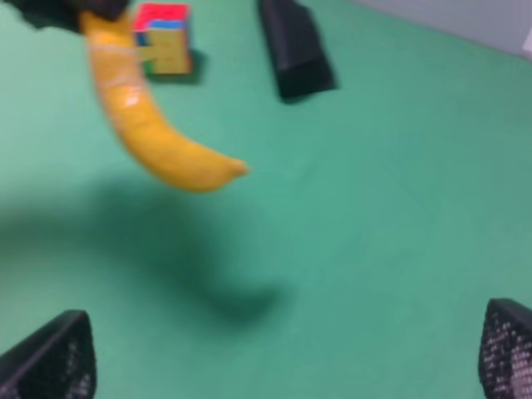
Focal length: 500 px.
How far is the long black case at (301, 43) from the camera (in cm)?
54.6
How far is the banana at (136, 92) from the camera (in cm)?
34.1
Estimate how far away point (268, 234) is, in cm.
43.7
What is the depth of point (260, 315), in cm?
38.8
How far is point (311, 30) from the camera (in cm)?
57.4
